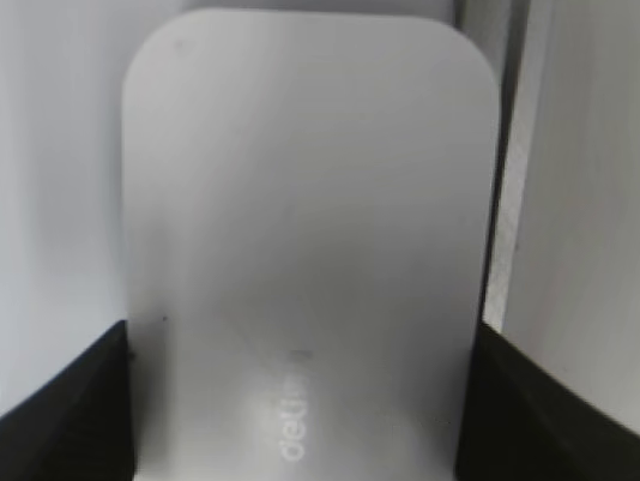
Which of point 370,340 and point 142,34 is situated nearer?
point 370,340

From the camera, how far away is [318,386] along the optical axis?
10.3cm

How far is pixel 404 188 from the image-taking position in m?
0.097

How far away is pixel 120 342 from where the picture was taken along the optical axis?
0.104m

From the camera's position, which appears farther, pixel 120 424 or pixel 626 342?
pixel 626 342

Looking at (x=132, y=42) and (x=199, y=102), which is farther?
(x=132, y=42)

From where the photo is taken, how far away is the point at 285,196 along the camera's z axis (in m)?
0.097

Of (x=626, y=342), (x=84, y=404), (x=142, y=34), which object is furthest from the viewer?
(x=626, y=342)

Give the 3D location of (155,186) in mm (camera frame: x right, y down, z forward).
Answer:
(-28, -9, 98)

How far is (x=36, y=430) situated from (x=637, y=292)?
134mm

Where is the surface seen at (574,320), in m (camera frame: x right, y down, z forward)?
(0.063, 0.020, 0.149)

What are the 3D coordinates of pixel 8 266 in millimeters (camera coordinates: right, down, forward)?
(-78, 7, 146)

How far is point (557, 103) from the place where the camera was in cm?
13.4

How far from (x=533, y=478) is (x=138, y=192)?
7.3cm

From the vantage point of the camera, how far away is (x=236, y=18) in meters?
0.093

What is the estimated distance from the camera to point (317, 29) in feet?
0.304

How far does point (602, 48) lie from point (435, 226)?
6.5 cm

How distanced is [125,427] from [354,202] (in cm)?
5.5

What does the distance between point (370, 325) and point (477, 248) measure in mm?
22

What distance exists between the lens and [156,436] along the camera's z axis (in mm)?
106

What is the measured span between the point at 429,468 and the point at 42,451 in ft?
0.218

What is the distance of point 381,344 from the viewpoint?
0.336 feet

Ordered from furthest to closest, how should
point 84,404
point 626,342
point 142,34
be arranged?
point 626,342, point 142,34, point 84,404
